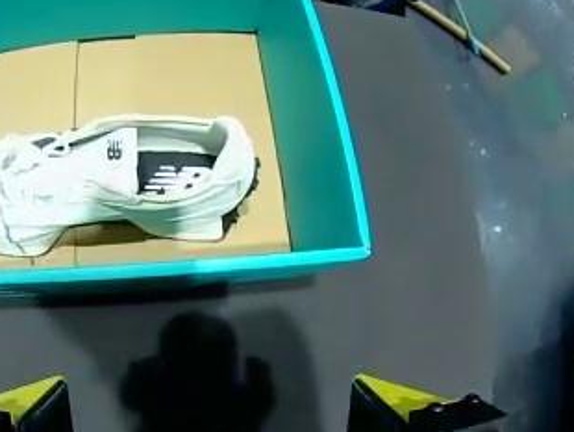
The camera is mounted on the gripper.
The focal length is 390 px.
For point (x=354, y=143) and point (x=304, y=167), whose distance to the camera is larger? Answer: point (x=354, y=143)
In terms of distance to the camera, which is greater: point (x=478, y=356) or point (x=0, y=371)? Answer: point (x=478, y=356)
How far does point (x=0, y=371) sit from point (x=478, y=356)? Answer: about 55.1 cm
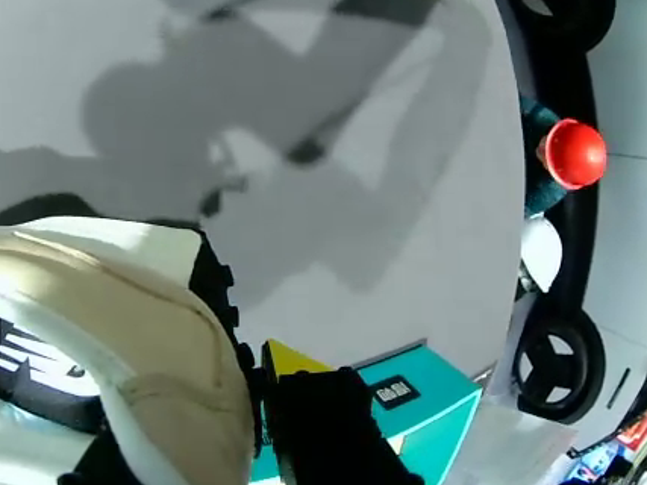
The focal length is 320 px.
For point (x=517, y=219) and point (x=18, y=37), whose distance to the camera is larger? Answer: point (x=517, y=219)
In terms of distance to the camera, which is greater: point (x=425, y=335) or point (x=320, y=206)? Answer: point (x=425, y=335)
How far does point (x=26, y=15) sit from point (x=425, y=335)? Answer: about 70.9 cm
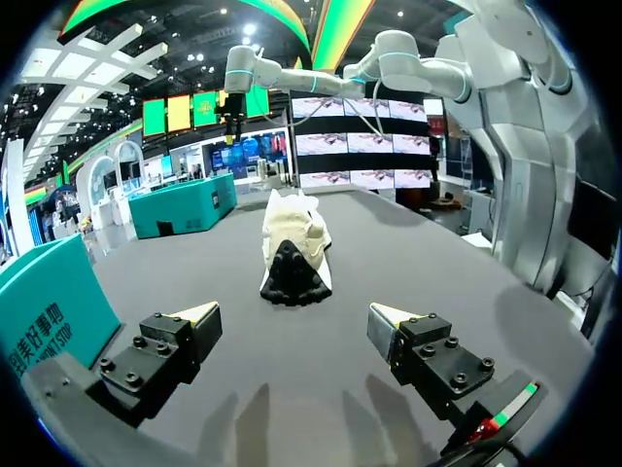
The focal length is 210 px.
For point (x=214, y=93) and point (x=380, y=114), whose distance to the camera is larger? Answer: point (x=214, y=93)
In terms of distance to the camera, which is greater: point (x=443, y=157) or point (x=378, y=173)? Answer: point (x=443, y=157)
How far does point (x=190, y=359) sit from point (x=378, y=173)? Answer: about 284.7 cm
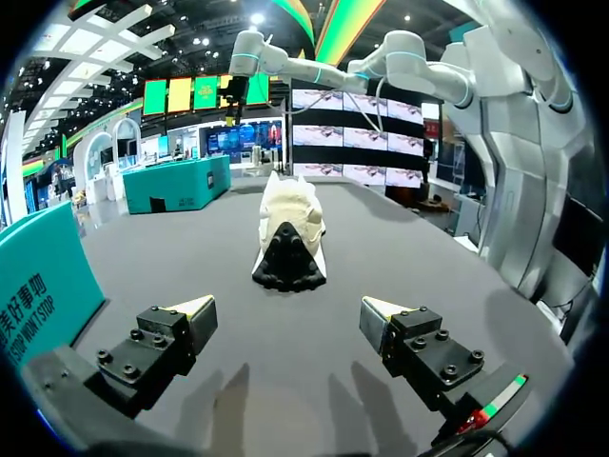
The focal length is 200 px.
For point (x=305, y=260) and point (x=408, y=170), whose distance to the camera is larger? Answer: point (x=408, y=170)
In terms of distance to the camera, which is greater: point (x=229, y=187) or point (x=264, y=273)? Answer: point (x=229, y=187)
How far does point (x=408, y=170) sit from point (x=229, y=187)? Answer: about 274.2 cm
